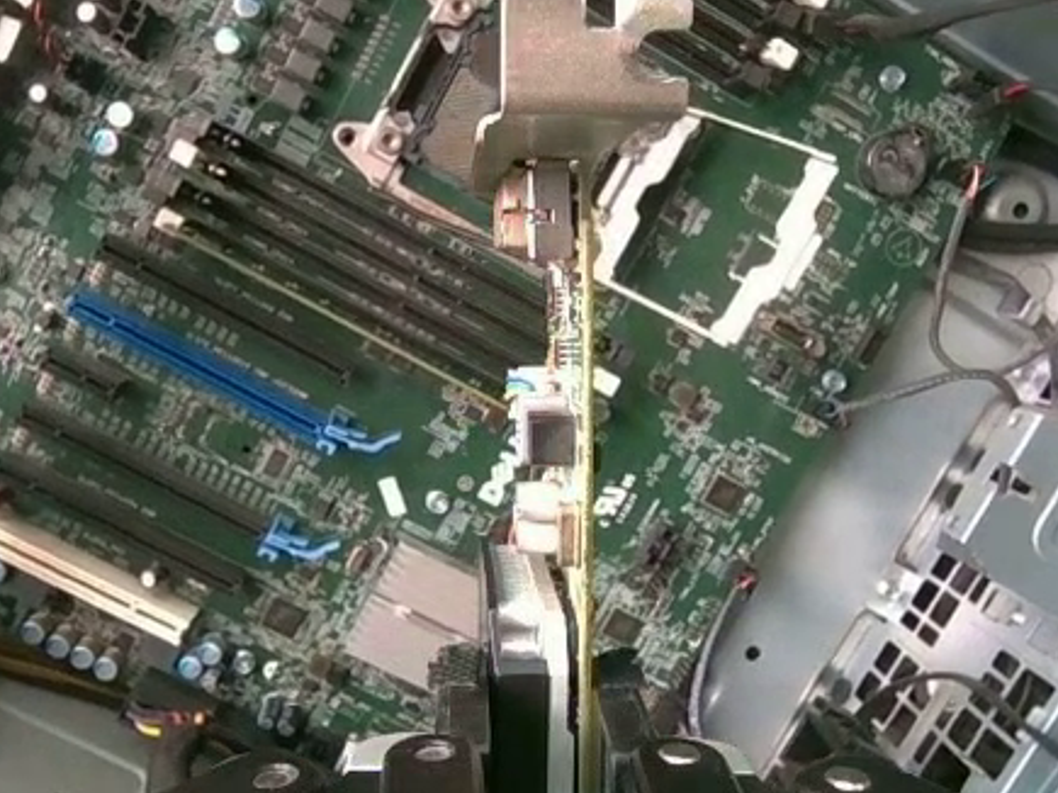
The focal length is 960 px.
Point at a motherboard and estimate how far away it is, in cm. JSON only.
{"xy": [205, 446], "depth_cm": 32.2}
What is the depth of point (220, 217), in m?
0.306
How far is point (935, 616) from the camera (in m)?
0.331
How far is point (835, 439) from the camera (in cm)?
34.8
